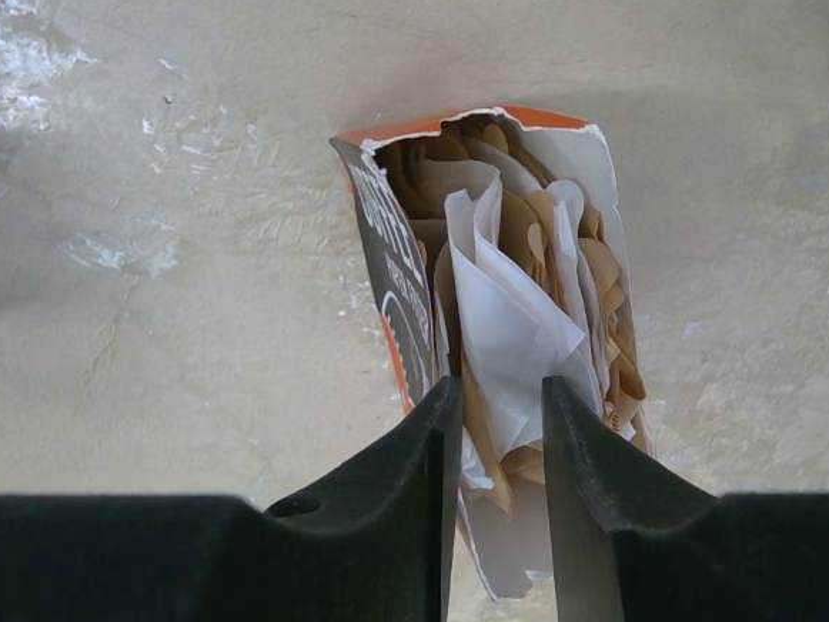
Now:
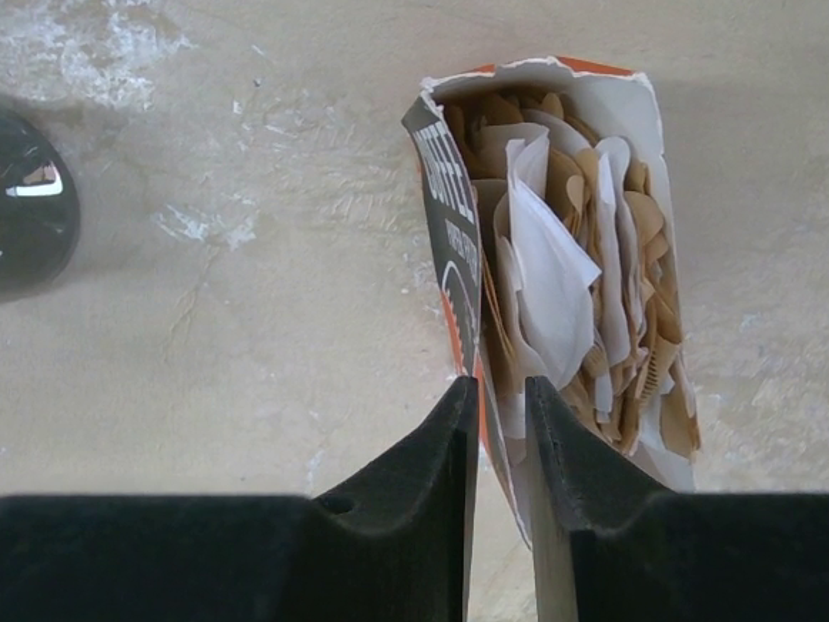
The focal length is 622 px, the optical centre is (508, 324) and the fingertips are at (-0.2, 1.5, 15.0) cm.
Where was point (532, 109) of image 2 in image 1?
[474, 138]
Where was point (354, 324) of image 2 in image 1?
[290, 349]
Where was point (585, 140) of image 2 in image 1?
[536, 180]
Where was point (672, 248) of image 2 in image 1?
[628, 295]
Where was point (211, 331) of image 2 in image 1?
[136, 363]
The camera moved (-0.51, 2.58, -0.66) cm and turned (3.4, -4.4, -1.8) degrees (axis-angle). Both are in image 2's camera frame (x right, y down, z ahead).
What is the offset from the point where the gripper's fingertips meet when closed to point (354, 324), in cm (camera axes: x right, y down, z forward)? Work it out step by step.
Same point in image 1: (290, 349)
Lens distortion: small
Corrected for the turn = (290, 349) rotated by (-3.4, 4.4, 1.8) degrees = (340, 379)
Disparity in y = 379 - 324 = 55 px
Pixels from centre = 379 - 324 = 55 px
Depth = (focal length · move down - pixels from centre · move ahead) / disparity = (622 · 2.58 - 55 · (-0.66)) / 55 = (1604.76 - (-36.3)) / 55 = 1641.06 / 55 = 29.8 cm
Right of the camera = (x - centre x) · depth / focal length = (354 - 508) · 29.8 / 622 = -7.4 cm
Down from the camera = (y - centre y) · depth / focal length = (324 - 324) · 29.8 / 622 = 0.0 cm
From the fingertips = (right, down, depth) - fingertips = (-7.4, 0.0, 29.8) - (-0.2, 1.5, 15.0) = (-7.2, -1.5, 14.8) cm
Between the fingers? no
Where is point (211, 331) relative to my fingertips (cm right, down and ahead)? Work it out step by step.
Same point in image 1: (136, 363)
Lens distortion: small
Corrected for the turn = (136, 363) rotated by (-3.4, 4.4, 1.8) degrees = (195, 387)
Disparity in y = 387 - 331 = 56 px
Pixels from centre = 387 - 324 = 63 px
Depth = (focal length · move down - pixels from centre · move ahead) / disparity = (622 · 2.58 - 63 · (-0.66)) / 56 = (1604.76 - (-41.58)) / 56 = 1646.34 / 56 = 29.4 cm
Right of the camera = (x - centre x) · depth / focal length = (211 - 508) · 29.4 / 622 = -14.0 cm
Down from the camera = (y - centre y) · depth / focal length = (331 - 324) · 29.4 / 622 = 0.3 cm
From the fingertips = (right, down, depth) - fingertips = (-14.0, 0.3, 29.4) - (-0.2, 1.5, 15.0) = (-13.8, -1.2, 14.4) cm
Between the fingers? no
